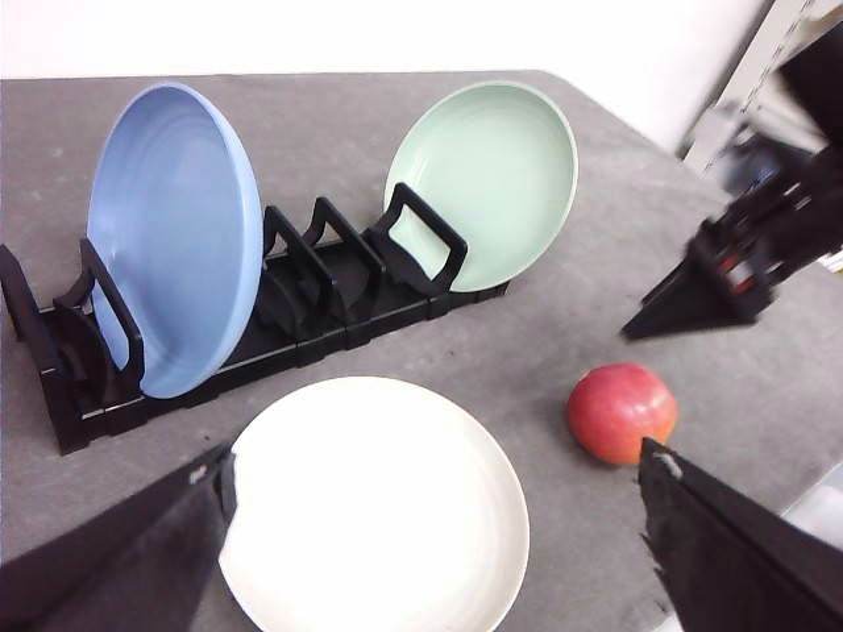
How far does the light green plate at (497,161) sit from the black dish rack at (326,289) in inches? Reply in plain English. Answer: Looks like 9.2 in.
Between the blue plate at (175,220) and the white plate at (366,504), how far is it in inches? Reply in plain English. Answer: That's roughly 9.4 in.
